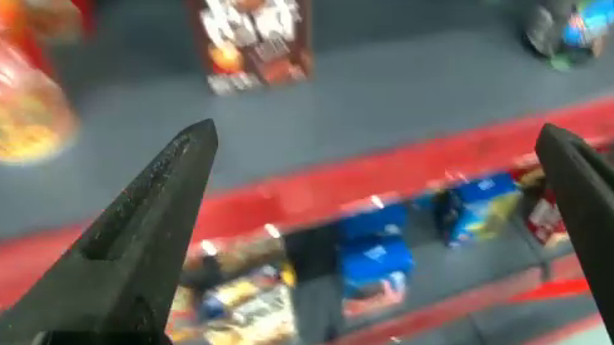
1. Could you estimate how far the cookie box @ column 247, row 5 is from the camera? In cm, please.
29.7 centimetres
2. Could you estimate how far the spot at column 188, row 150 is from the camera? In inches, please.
4.4 inches
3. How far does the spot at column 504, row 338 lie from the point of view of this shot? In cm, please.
101.4 centimetres
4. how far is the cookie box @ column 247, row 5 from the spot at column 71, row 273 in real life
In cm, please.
25.7 centimetres
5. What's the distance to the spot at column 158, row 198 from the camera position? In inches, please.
3.8 inches
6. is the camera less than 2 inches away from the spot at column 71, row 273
no
